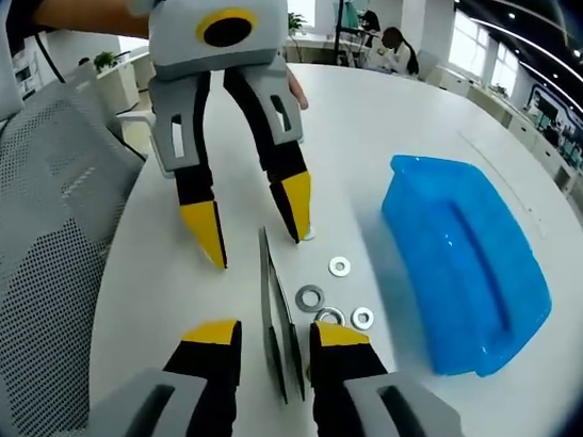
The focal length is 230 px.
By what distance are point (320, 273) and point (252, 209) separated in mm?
78

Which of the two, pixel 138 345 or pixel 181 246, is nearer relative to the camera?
pixel 138 345

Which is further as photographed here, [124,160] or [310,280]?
[124,160]

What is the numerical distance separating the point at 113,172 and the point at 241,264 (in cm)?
19.1

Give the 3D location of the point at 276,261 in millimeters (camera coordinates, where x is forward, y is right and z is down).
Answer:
(157, -10, 30)

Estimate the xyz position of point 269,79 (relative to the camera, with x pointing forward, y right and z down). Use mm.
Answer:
(126, -13, -91)

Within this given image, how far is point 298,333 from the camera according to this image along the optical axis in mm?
125

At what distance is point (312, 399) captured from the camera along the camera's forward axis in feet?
0.319

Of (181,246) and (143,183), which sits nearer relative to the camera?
(181,246)

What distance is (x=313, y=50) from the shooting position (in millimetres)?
1784

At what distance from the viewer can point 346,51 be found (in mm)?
1713

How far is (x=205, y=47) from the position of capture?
0.084m

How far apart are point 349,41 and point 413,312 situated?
2.436 meters

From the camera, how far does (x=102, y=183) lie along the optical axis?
178 mm

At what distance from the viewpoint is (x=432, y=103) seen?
0.482 meters

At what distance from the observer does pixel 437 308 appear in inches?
4.50

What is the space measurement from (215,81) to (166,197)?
429 mm
